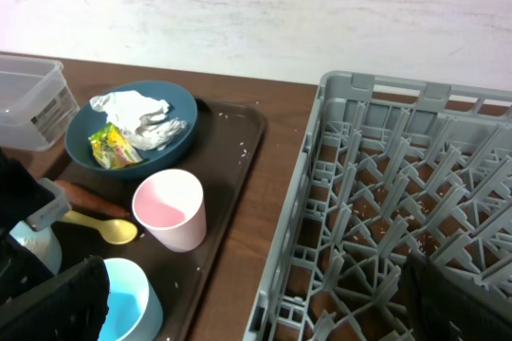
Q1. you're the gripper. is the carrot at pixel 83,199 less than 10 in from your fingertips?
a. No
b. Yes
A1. a

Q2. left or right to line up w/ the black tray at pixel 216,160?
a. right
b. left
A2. b

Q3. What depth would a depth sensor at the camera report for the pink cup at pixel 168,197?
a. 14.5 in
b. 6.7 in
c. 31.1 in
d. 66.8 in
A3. a

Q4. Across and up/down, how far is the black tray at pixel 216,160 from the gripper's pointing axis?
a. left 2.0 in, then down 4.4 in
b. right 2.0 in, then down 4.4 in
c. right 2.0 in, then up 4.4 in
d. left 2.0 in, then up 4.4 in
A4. a

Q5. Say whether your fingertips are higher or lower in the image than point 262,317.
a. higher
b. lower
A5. a

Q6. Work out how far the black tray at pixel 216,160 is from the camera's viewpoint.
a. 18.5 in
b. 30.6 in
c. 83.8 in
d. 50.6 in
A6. a

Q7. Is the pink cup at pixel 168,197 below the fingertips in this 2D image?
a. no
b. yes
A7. a

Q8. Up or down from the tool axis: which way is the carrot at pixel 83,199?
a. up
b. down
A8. b

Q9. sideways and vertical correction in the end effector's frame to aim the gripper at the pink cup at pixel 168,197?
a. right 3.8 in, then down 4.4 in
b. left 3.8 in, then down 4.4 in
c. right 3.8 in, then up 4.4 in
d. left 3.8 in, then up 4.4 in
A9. b

